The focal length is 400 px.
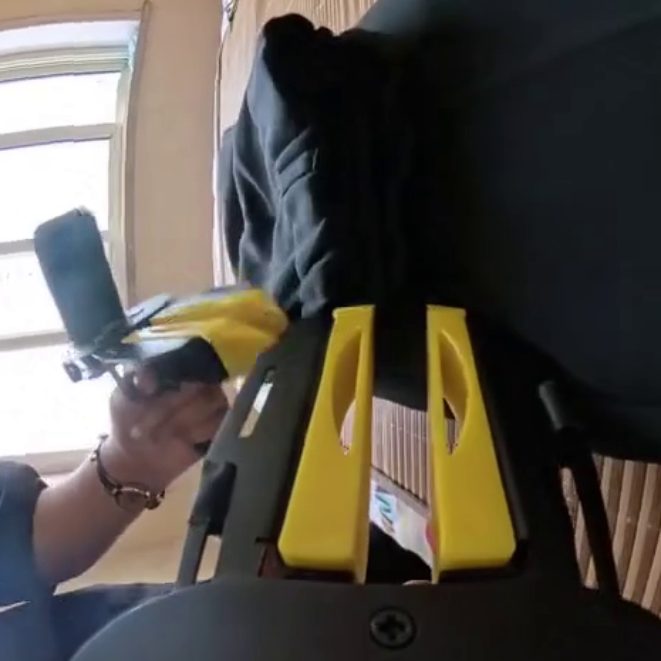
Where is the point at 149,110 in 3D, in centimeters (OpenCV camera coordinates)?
(-79.6, -91.3, 147.0)

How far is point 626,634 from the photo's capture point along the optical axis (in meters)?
0.035

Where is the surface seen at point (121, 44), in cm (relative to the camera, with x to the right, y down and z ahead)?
(-107.7, -135.7, 152.6)

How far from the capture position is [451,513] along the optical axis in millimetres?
64

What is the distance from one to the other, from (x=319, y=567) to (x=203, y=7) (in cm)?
214.5

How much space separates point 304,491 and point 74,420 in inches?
84.73

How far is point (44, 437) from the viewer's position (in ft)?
5.586

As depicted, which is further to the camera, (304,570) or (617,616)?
(304,570)

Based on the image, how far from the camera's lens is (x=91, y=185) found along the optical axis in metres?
1.636

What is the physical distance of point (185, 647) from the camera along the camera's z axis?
0.044 meters

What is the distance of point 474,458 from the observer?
72 mm

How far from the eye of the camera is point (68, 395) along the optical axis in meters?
1.734

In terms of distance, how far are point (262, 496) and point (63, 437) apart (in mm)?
2195

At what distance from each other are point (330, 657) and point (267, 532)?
27 millimetres

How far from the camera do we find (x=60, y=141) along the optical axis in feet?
5.023

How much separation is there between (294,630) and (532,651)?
0.032 m

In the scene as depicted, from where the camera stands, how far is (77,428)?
176.5 cm

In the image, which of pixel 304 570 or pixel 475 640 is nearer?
pixel 475 640

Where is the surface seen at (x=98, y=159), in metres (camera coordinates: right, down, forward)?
(-1.115, -0.777, 1.630)

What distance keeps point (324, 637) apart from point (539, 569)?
0.036 metres
